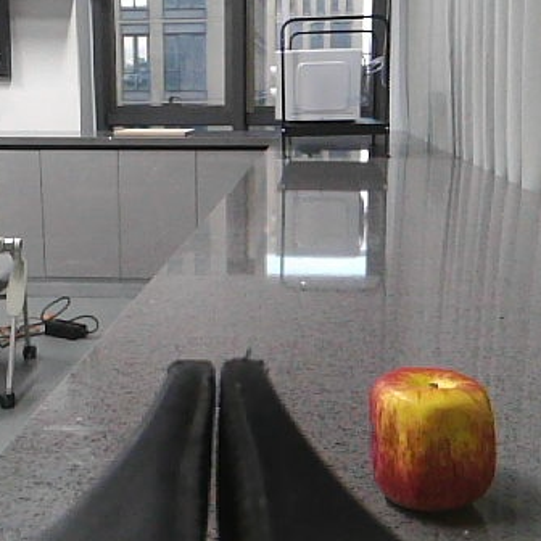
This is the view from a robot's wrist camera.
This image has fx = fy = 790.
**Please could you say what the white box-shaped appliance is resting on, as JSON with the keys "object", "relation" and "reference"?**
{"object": "white box-shaped appliance", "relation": "on", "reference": "black metal rack"}

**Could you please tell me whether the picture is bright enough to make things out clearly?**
Yes, the scene is lit well enough to make things out clearly.

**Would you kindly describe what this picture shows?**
A dark gripper reaches over a speckled grey countertop with a red and yellow apple on it, while a white appliance on a black rack stands farther back near the windows.

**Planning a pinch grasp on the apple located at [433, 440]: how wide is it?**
Maybe 6.2 cm.

